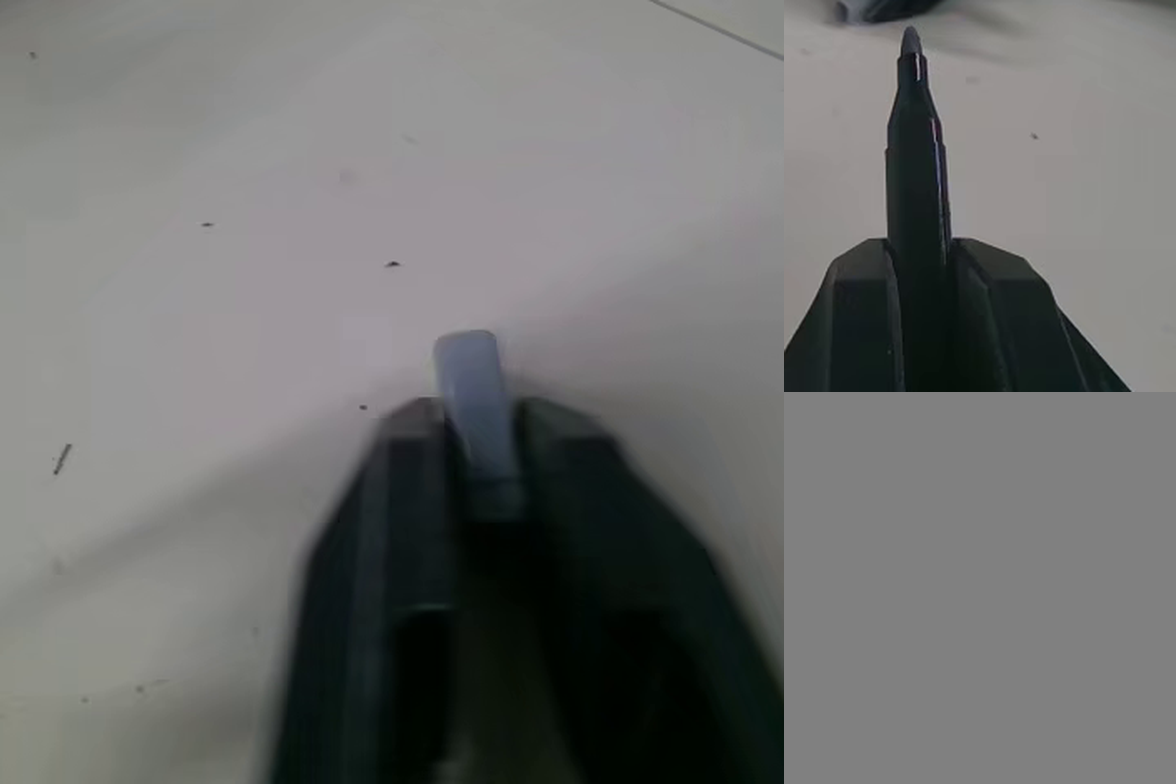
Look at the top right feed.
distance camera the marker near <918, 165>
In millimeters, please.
95 millimeters
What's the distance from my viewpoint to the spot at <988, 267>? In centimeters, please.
8.0 centimeters
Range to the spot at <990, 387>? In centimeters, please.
6.8 centimeters
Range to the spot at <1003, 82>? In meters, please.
0.261 meters
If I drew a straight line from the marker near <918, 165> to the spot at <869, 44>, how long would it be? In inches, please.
7.4 inches
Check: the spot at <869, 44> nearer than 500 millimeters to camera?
Yep
